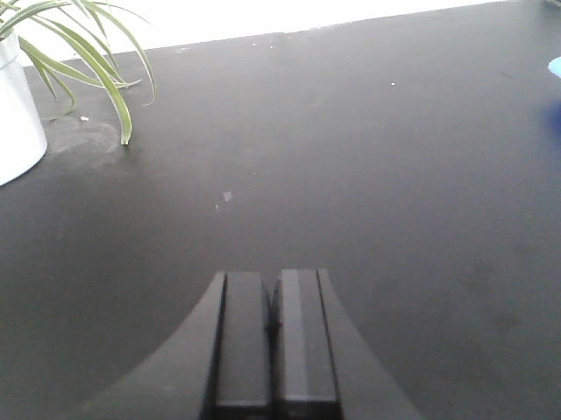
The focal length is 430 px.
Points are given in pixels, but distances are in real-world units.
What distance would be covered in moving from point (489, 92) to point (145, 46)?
58.7cm

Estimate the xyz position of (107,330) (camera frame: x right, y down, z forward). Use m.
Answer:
(-0.107, 0.091, 0.283)

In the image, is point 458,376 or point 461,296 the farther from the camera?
point 461,296

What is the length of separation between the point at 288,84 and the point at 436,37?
251mm

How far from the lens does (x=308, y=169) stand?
404 millimetres

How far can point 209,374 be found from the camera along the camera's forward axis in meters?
0.076

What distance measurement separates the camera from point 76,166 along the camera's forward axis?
1.521ft

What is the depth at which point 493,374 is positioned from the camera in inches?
8.94

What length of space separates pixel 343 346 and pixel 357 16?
2.543 feet

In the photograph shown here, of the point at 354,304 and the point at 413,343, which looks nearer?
the point at 413,343

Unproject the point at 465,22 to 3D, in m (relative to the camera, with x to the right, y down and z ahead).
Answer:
(0.306, -0.267, 0.686)

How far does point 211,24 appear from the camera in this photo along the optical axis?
2.563 feet

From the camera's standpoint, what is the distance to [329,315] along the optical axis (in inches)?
3.81

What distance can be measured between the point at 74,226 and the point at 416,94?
15.30 inches

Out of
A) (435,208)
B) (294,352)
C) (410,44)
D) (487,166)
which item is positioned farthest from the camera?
(410,44)

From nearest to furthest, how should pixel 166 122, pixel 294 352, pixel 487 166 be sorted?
pixel 294 352 < pixel 487 166 < pixel 166 122

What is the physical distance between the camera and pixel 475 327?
25.0cm

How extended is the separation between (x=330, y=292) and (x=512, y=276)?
0.221 m

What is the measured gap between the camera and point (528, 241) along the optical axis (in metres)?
0.298

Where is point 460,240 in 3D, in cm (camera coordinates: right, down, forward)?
(13.3, 3.5, 30.7)

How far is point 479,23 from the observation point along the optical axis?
0.678m

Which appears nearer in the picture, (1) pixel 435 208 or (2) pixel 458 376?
(2) pixel 458 376

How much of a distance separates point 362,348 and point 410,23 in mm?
737
